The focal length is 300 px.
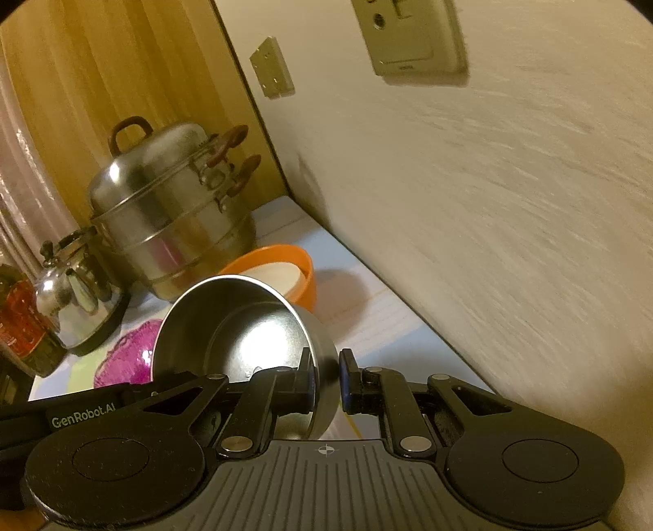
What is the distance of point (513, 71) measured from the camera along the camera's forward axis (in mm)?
94

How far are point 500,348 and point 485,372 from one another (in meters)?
0.049

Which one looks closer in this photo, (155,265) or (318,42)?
(318,42)

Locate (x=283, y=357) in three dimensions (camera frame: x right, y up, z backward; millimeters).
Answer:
(-21, -46, -173)

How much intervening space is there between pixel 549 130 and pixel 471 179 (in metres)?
0.073

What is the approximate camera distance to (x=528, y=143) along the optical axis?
111 millimetres

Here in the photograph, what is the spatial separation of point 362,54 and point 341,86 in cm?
6.3

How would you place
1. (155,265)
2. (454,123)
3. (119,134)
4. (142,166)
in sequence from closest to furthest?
(454,123) → (142,166) → (155,265) → (119,134)

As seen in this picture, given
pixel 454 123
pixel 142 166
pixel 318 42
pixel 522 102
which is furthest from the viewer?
pixel 142 166

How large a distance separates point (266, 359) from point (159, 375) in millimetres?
66

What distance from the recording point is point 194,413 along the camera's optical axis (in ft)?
0.210

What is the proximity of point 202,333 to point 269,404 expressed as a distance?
0.120 m

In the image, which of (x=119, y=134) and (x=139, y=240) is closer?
(x=139, y=240)

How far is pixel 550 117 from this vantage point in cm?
9.0

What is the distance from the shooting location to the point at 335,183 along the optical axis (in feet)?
1.370

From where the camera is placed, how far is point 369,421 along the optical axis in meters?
0.259

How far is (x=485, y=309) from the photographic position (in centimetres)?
21.7

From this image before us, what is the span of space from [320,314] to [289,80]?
32.6 cm

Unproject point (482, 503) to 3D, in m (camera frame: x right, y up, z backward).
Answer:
(0.028, -0.039, -0.035)

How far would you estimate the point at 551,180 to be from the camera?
0.357 feet

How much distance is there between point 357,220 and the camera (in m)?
0.409

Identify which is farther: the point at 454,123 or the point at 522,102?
the point at 454,123

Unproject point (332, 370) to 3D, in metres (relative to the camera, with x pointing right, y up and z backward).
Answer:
(0.006, -0.040, -0.127)
